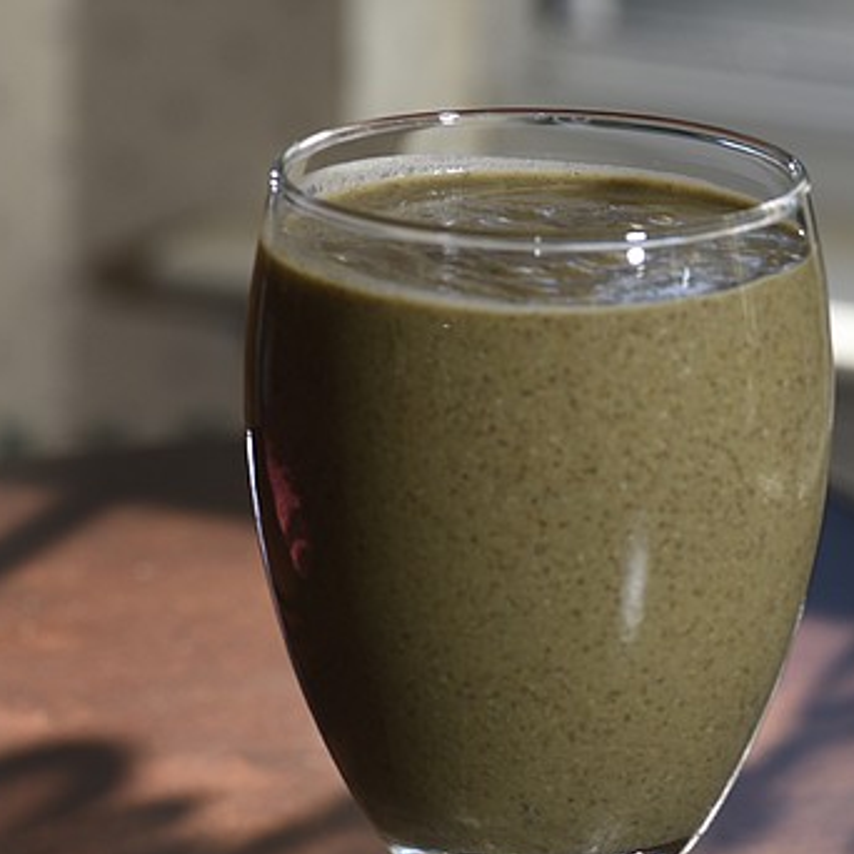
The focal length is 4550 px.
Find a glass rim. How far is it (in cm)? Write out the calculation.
Pixel: (545, 116)
Edge pixels: (270, 176), (810, 181)
Size in the image = √((810 − 270)² + (181 − 176)²) = 540 px
Real size ≈ 7.6 cm
Distance = focal length × real size ÷ size in the image = 4550 × 7.6 ÷ 540 = 64.0 cm
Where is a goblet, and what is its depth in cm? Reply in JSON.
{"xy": [538, 630], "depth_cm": 62.1}
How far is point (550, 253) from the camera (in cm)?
60.3
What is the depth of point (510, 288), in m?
0.605
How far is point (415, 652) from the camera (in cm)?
62.9
